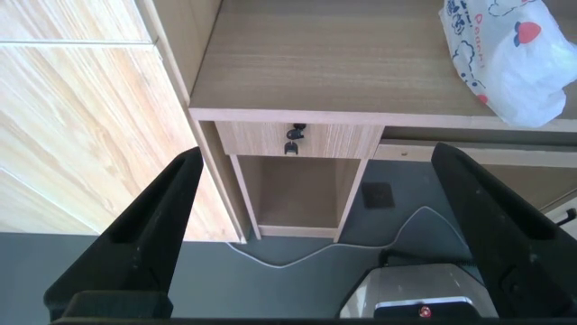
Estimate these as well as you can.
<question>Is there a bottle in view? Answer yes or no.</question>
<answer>No.</answer>
<question>Of the spot at x=358, y=271 and the spot at x=66, y=122, which is a longer way from the camera?</question>
<answer>The spot at x=358, y=271.</answer>
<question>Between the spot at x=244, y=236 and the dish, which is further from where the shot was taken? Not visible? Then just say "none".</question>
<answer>none</answer>
<question>Give the pixel coordinates of a drawer lock. Not visible? Then just say "none".</question>
<answer>x=292, y=139</answer>
<question>Does the gap between the lens and the spot at x=218, y=147 exceed 1000 mm? Answer yes or no.</question>
<answer>No.</answer>
